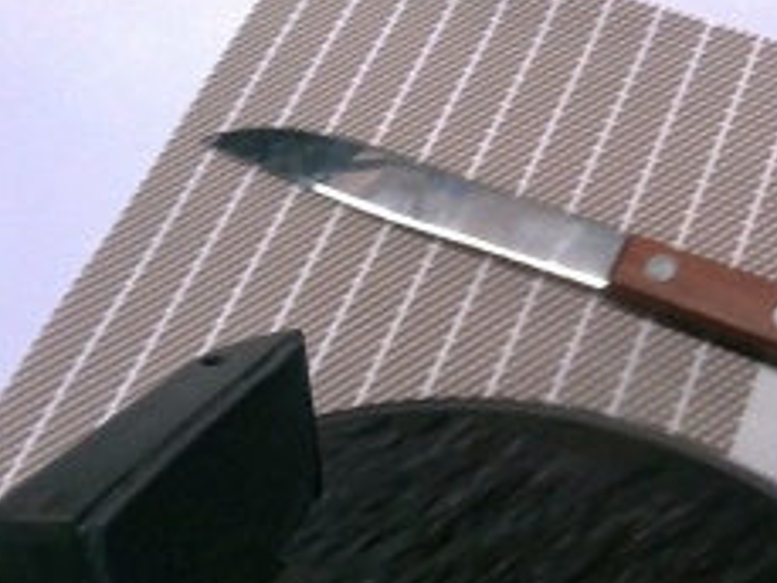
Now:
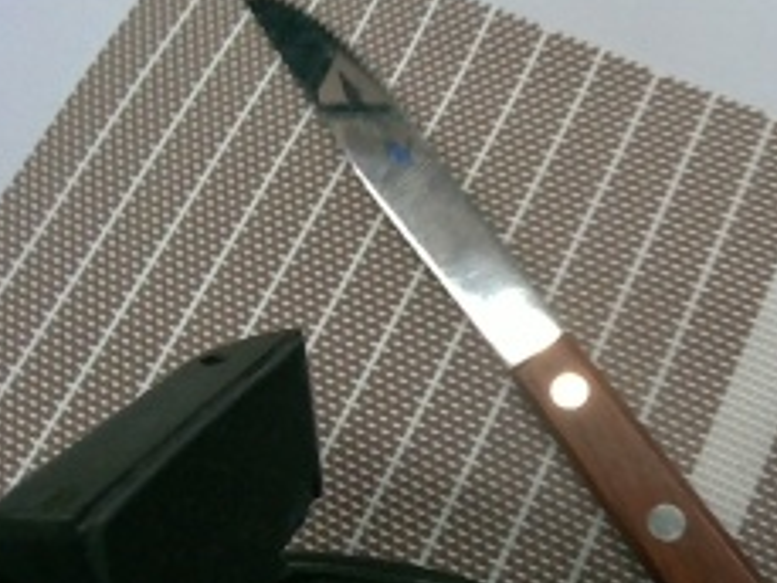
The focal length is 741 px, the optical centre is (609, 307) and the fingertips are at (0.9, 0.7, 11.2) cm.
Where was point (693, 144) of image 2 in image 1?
[746, 78]
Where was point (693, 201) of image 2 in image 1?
[749, 124]
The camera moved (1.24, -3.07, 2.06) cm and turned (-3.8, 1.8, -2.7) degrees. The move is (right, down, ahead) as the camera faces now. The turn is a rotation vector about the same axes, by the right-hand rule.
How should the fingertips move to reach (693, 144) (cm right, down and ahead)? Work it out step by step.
Match in image 1: (746, 78)
Lens distortion: small
Corrected for the turn = (746, 78) rotated by (3.8, -1.8, 2.7) degrees = (737, 31)
Parallax in y = 31 - 144 = -113 px
Pixels from centre = 31 - 307 = -276 px
Depth = (focal length · move down - pixels from centre · move ahead) / parallax = (741 · (-3.07) - (-276) · 2.06) / (-113) = (-2274.87 - (-568.56)) / (-113) = -1706.31 / (-113) = 15.1 cm
Right of the camera = (x - centre x) · depth / focal length = (693 - 609) · 15.1 / 741 = 1.7 cm
Down from the camera = (y - centre y) · depth / focal length = (144 - 307) · 15.1 / 741 = -3.3 cm
Offset = (right, down, depth) - fingertips = (1.7, -3.3, 15.1) - (0.9, 0.7, 11.2) = (0.8, -4.0, 3.9) cm
Between the fingers? no
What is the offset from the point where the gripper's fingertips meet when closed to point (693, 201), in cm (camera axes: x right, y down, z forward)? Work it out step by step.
Match in image 1: (749, 124)
Lens distortion: small
Corrected for the turn = (749, 124) rotated by (3.8, -1.8, 2.7) degrees = (737, 79)
Parallax in y = 79 - 201 = -122 px
Pixels from centre = 79 - 307 = -228 px
Depth = (focal length · move down - pixels from centre · move ahead) / parallax = (741 · (-3.07) - (-228) · 2.06) / (-122) = (-2274.87 - (-469.68)) / (-122) = -1805.19 / (-122) = 14.8 cm
Right of the camera = (x - centre x) · depth / focal length = (693 - 609) · 14.8 / 741 = 1.7 cm
Down from the camera = (y - centre y) · depth / focal length = (201 - 307) · 14.8 / 741 = -2.1 cm
Offset = (right, down, depth) - fingertips = (1.7, -2.1, 14.8) - (0.9, 0.7, 11.2) = (0.8, -2.8, 3.6) cm
Between the fingers? no
